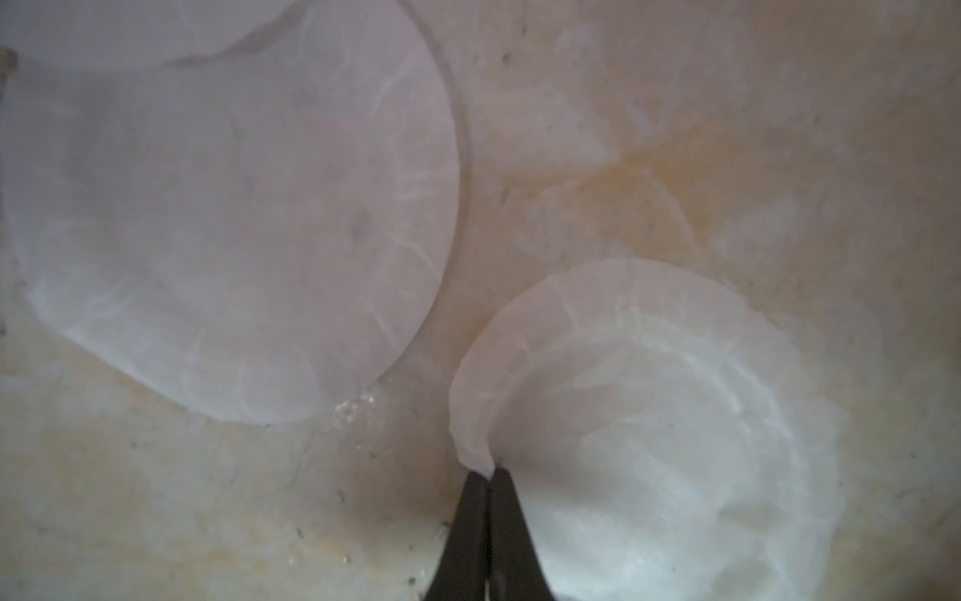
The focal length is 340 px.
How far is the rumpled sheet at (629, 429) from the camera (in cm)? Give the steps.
Actual span ≈ 11.1 cm
Opposite edges: (449, 429), (838, 429)
Apparent span = 838 − 449 = 389 px
Depth = focal length × actual span / apparent span = 340 × 11.1 / 389 = 9.7 cm
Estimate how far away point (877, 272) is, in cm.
9.3
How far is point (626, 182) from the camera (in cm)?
8.9
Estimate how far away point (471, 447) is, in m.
0.096
